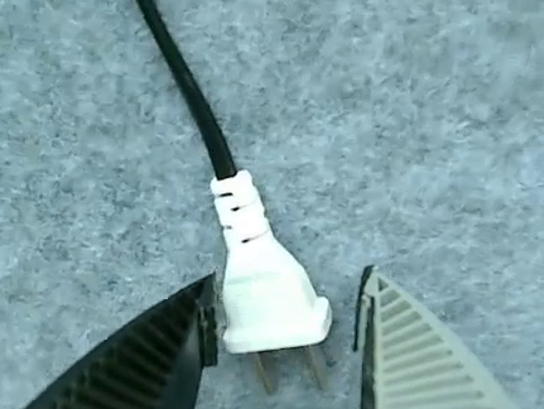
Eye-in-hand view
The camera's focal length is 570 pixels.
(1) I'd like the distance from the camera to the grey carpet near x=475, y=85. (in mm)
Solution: approx. 115 mm
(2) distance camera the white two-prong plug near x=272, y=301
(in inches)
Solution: approx. 4.9 in
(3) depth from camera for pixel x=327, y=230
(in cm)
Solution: approx. 12.9 cm
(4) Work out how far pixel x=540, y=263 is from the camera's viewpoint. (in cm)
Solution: approx. 12.9 cm
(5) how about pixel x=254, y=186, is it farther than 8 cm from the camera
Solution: yes
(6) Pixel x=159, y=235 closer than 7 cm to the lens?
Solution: no
